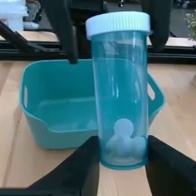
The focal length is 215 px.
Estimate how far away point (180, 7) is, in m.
3.472
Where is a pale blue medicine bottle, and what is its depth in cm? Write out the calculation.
Position in the image: (120, 100)
Edge pixels: (117, 11), (127, 169)
Size in pixels = √((127 - 117)² + (169 - 11)²) = 158 px
Physical size ≈ 6.7 cm
Depth = focal length × physical size / size in pixels = 215 × 6.7 / 158 = 9.1 cm
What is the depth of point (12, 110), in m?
0.375
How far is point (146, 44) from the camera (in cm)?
9.3
